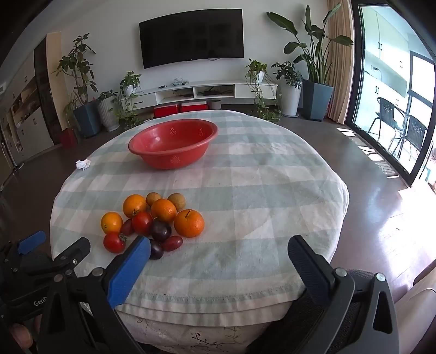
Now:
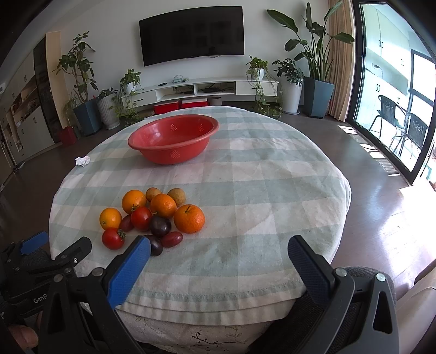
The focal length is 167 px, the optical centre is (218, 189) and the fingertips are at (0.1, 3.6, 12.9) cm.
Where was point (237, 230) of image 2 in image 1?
[236, 234]
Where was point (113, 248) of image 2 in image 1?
[114, 251]
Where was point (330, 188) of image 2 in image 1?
[327, 192]
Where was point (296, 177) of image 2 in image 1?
[294, 182]
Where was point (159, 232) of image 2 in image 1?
[160, 237]
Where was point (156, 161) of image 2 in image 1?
[156, 166]
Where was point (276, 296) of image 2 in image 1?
[273, 298]
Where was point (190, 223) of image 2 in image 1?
[190, 227]
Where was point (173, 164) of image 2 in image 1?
[173, 169]
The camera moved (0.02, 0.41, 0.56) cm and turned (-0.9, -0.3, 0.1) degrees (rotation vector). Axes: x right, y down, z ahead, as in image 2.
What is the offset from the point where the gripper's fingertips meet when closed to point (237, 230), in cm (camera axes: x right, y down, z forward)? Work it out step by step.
Same point in image 1: (236, 234)
Lens distortion: small
Without the rotation = (236, 234) rotated by (0.9, 0.3, -0.1) degrees = (237, 231)
Disparity in y = 231 − 230 = 1 px, too small to triangulate
Estimated depth ≈ 20.8 cm
Right of the camera ≈ 2.5 cm
Down from the camera ≈ 5.3 cm
From the fingertips = (right, down, depth) − fingertips = (2.5, 5.3, 20.8) − (0.1, 3.6, 12.9) = (2.4, 1.7, 7.9) cm
Is that point where the fingertips would close? no
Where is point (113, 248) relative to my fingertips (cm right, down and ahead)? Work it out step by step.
Same point in image 1: (114, 251)
Lens distortion: too large to triangulate
Estimated depth ≈ 17.7 cm
Right of the camera ≈ -13.8 cm
Down from the camera ≈ 7.8 cm
From the fingertips = (right, down, depth) − fingertips = (-13.8, 7.8, 17.7) − (0.1, 3.6, 12.9) = (-13.9, 4.2, 4.8) cm
Is that point where the fingertips would close? no
